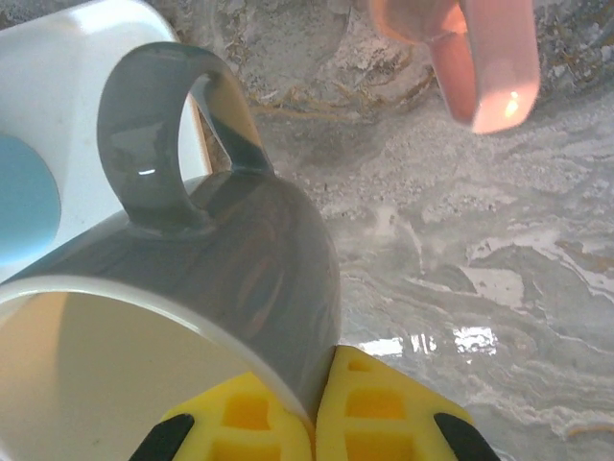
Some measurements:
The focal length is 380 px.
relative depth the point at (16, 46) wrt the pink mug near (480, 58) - 122 millimeters.
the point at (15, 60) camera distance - 221 millimeters.
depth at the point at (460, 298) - 207 millimeters.
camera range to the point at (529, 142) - 186 millimeters.
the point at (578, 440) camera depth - 212 millimeters.
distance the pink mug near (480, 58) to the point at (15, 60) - 258 millimeters.
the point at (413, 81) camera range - 189 millimeters.
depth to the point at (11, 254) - 224 millimeters.
